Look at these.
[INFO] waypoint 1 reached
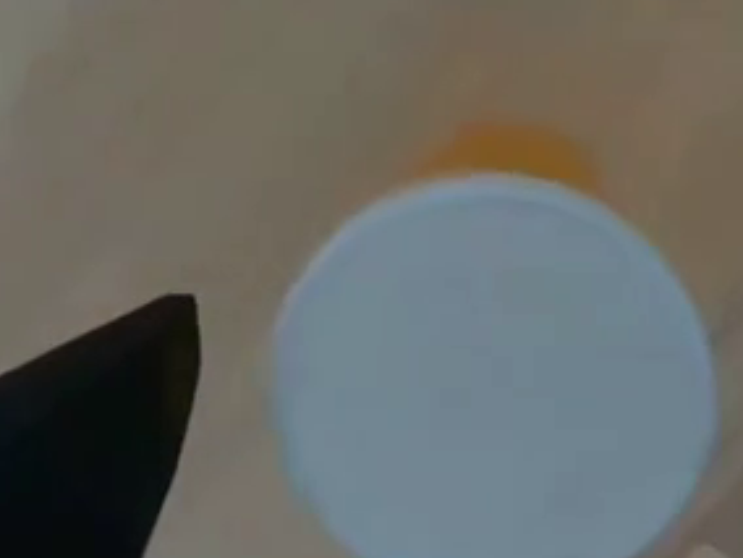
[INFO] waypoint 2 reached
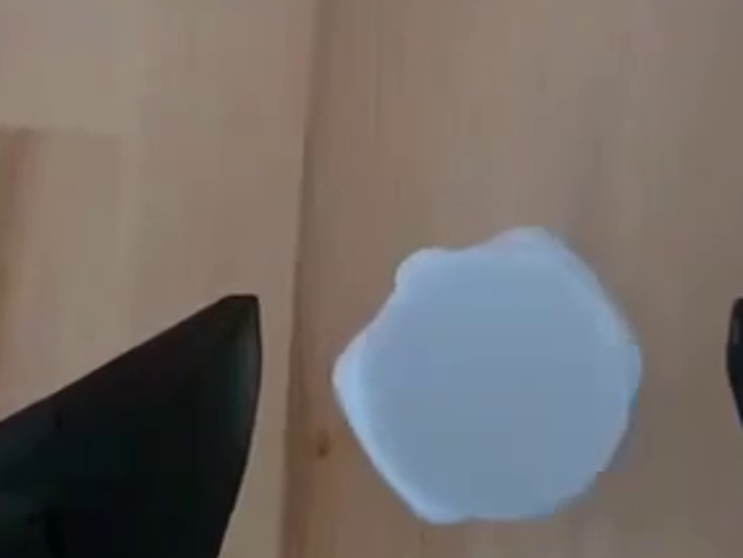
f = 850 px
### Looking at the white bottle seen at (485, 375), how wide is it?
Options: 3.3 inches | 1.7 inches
1.7 inches

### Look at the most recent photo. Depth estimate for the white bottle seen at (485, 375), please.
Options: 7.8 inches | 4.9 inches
4.9 inches

